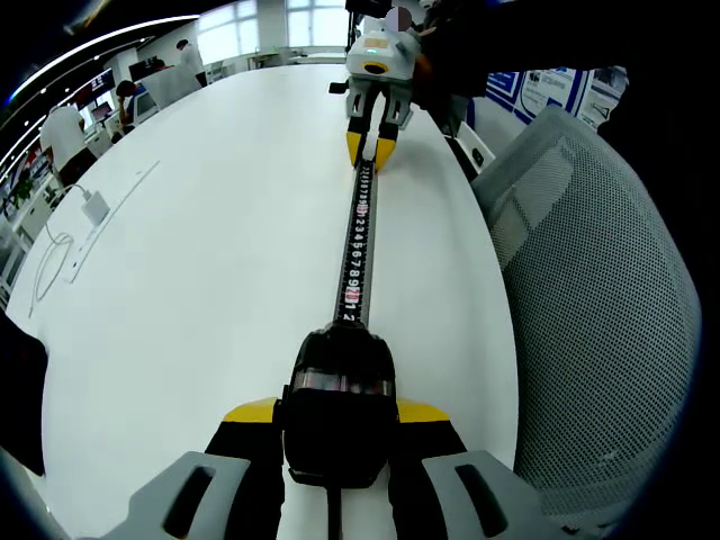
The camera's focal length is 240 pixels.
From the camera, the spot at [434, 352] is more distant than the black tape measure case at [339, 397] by 3.8 in.
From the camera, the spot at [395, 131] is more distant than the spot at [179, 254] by 1.4 in.
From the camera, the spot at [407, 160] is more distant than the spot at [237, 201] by 2.6 in.
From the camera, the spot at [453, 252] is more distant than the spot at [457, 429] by 3.4 in.
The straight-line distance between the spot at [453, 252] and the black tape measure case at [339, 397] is 8.0 in.
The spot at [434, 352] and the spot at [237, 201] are 10.4 in apart.
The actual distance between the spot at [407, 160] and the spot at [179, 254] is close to 13.1 in.
